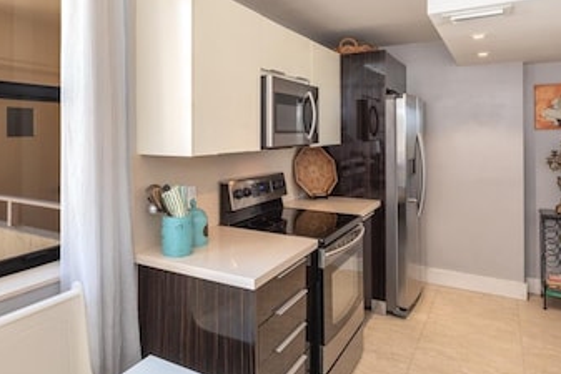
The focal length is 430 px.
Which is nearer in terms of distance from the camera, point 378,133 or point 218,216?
point 218,216

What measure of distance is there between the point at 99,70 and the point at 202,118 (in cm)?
49

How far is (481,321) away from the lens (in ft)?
12.1

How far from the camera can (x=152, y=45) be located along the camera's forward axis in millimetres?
1887

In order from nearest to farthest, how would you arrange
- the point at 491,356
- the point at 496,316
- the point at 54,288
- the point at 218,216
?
the point at 54,288 < the point at 218,216 < the point at 491,356 < the point at 496,316

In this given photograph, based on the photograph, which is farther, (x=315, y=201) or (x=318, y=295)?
(x=315, y=201)

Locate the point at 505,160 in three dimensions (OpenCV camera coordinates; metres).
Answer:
(1.96, -0.28, 4.11)

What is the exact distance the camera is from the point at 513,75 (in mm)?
3990

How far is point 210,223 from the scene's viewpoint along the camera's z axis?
8.39 feet

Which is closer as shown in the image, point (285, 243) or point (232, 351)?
point (232, 351)

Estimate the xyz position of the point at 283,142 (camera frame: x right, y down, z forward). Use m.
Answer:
(0.00, -0.28, 2.54)

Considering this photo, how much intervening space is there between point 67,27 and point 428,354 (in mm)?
2925

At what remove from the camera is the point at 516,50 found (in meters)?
3.33

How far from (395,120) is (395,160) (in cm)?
32

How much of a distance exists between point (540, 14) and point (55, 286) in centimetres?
269

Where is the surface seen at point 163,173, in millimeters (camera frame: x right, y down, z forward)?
(-619, -80, 2203)

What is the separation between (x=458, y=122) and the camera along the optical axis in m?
4.23

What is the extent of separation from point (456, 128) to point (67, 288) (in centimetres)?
368

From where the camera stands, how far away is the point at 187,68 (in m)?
1.80

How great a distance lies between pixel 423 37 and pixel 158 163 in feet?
9.63

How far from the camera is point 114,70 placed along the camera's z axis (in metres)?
1.72

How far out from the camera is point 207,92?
6.22 ft

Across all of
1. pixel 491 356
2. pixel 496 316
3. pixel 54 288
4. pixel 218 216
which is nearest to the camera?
pixel 54 288
